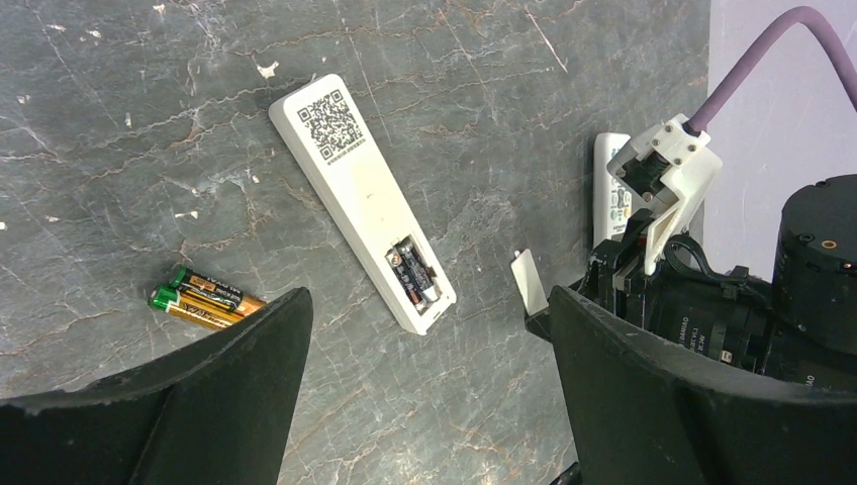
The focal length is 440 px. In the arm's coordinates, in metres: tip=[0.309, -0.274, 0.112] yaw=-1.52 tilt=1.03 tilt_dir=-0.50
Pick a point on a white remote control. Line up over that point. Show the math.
White remote control: pixel (316, 118)
Where the gripper would land: (302, 271)
Gap right in the picture ≈ -0.001 m
Gap up in the picture ≈ 0.074 m
Picture right, in the arm's axes = (cos(yaw), sin(yaw)) = (cos(-1.52), sin(-1.52)) = (0.051, -0.999)
Picture up, in the arm's axes = (-sin(yaw), cos(yaw)) = (0.999, 0.051)
Move = gap right * picture right + gap up * picture up = -0.001 * (0.051, -0.999) + 0.074 * (0.999, 0.051) = (0.074, 0.005) m
New position = tip + move = (0.309, -0.274) + (0.074, 0.005) = (0.383, -0.269) m
Distance to move = sqrt(0.074^2 + 0.005^2) = 0.074 m
Lined up before the move (within 0.02 m)? 0.074 >= 0.02, so no
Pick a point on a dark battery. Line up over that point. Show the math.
Dark battery: pixel (417, 270)
Where the gripper would land: (302, 271)
Gap right in the picture ≈ 0.062 m
Gap up in the picture ≈ -0.003 m
Picture right, in the arm's axes = (cos(yaw), sin(yaw)) = (cos(-1.52), sin(-1.52)) = (0.051, -0.999)
Picture up, in the arm's axes = (-sin(yaw), cos(yaw)) = (0.999, 0.051)
Move = gap right * picture right + gap up * picture up = 0.062 * (0.051, -0.999) + (-0.003) * (0.999, 0.051) = (0.000, -0.062) m
New position = tip + move = (0.309, -0.274) + (0.000, -0.062) = (0.309, -0.336) m
Distance to move = sqrt(0.000^2 + (-0.062)^2) = 0.062 m
Lined up before the move (within 0.02 m)? 0.062 >= 0.02, so no
